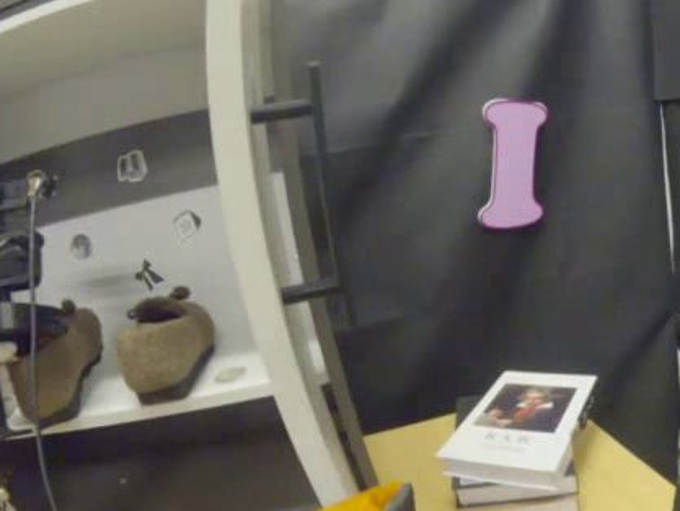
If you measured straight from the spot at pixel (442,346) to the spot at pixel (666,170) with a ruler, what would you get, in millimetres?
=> 731 mm
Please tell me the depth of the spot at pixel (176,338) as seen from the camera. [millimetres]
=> 536 mm
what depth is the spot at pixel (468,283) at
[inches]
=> 41.8 in
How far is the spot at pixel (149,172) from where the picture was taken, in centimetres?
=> 73.1 cm
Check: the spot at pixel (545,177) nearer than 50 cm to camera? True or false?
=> False
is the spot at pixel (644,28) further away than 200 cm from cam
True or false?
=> False
